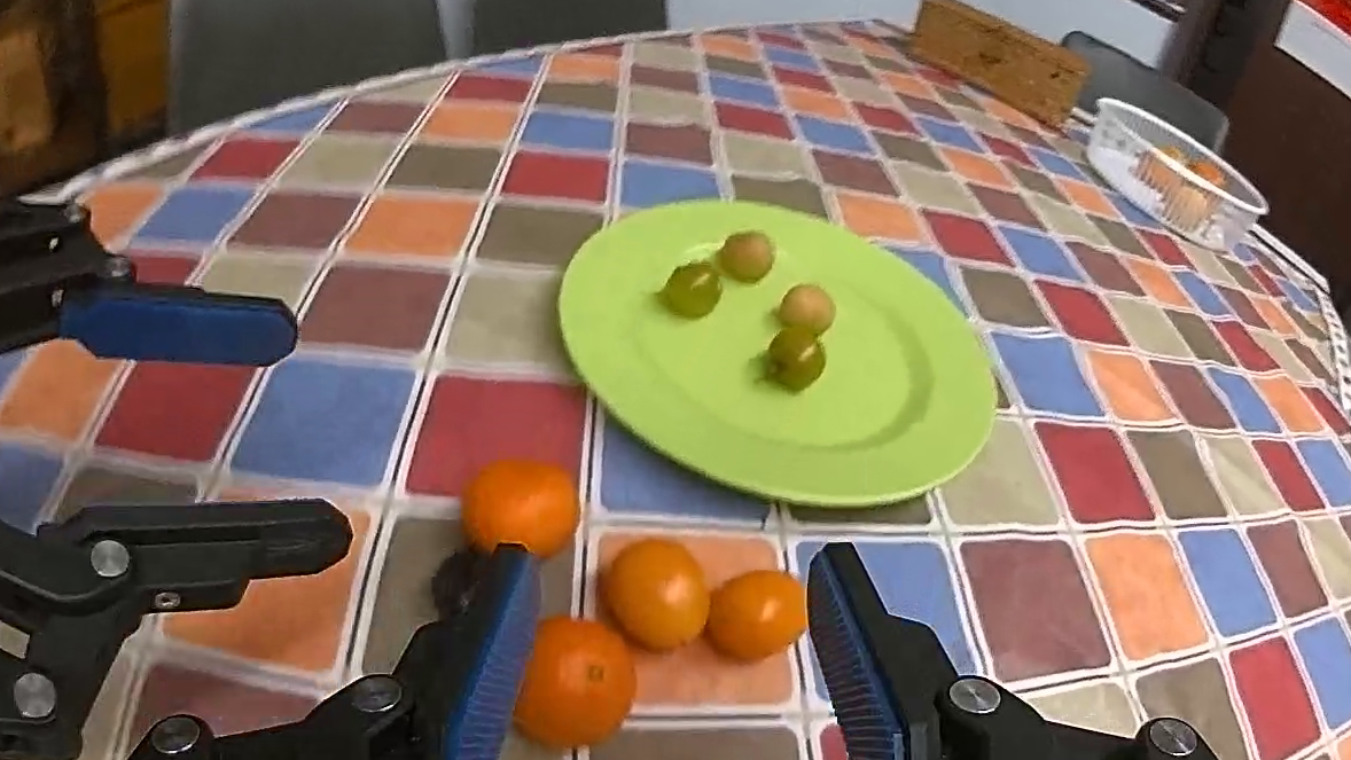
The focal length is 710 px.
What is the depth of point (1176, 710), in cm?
22.6
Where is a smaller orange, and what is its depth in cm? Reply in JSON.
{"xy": [762, 611], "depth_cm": 21.6}
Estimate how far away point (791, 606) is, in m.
0.218
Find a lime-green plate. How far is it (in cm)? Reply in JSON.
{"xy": [902, 404], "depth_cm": 33.3}
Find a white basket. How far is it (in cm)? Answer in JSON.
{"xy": [1143, 156], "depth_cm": 64.3}
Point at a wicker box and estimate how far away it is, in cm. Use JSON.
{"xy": [965, 41], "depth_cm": 85.1}
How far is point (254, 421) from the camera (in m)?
0.261
